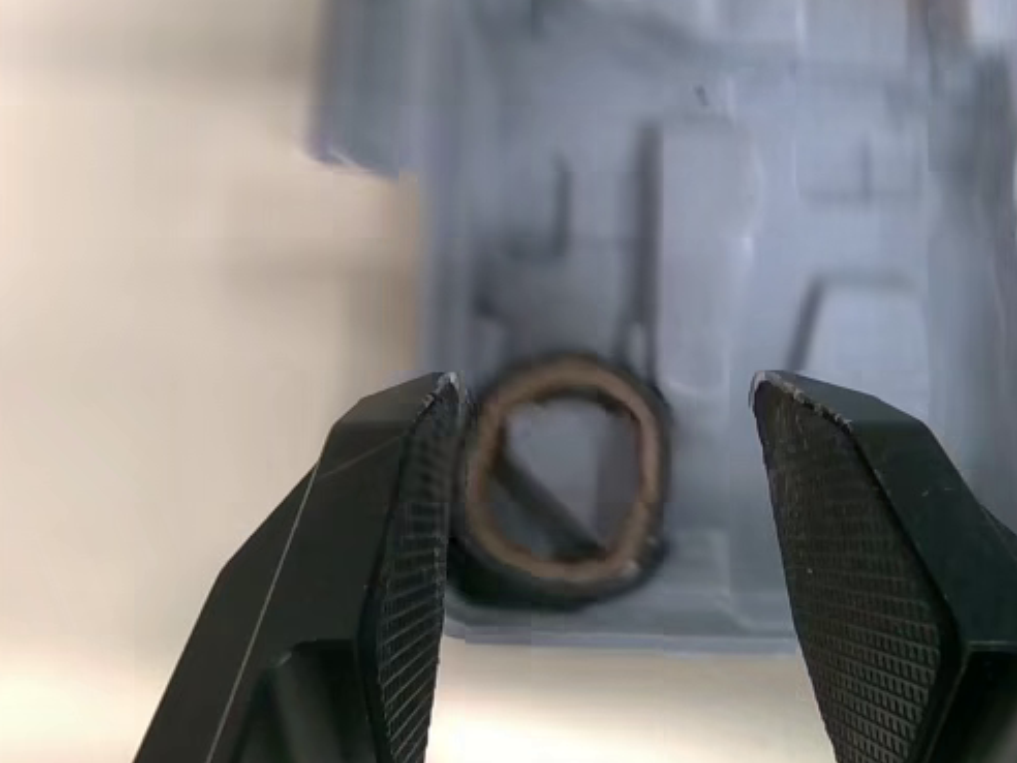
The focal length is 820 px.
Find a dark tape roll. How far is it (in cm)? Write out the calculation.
Location: (497, 569)
Edge pixels: (552, 604), (573, 355)
Size in pixels = sqrt((573 - 552)^2 + (604 - 355)^2) = 250 px
Physical size: about 4.4 cm
Distance = focal length * physical size / size in pixels = 820 * 4.4 / 250 = 14.4 cm
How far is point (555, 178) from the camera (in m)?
0.160
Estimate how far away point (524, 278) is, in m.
0.157
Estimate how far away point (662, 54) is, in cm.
16.4
